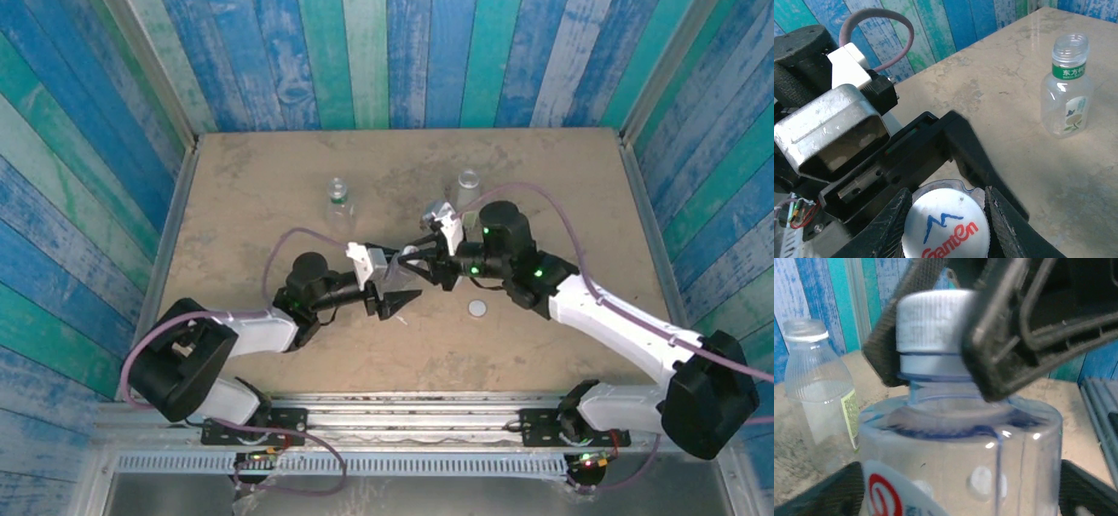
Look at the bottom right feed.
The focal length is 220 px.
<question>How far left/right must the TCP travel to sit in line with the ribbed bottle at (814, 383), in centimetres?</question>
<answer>15.6 centimetres left to line up with the ribbed bottle at (814, 383).</answer>
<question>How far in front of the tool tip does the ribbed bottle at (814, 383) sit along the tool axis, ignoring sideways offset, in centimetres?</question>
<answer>The ribbed bottle at (814, 383): 14.7 centimetres.</answer>
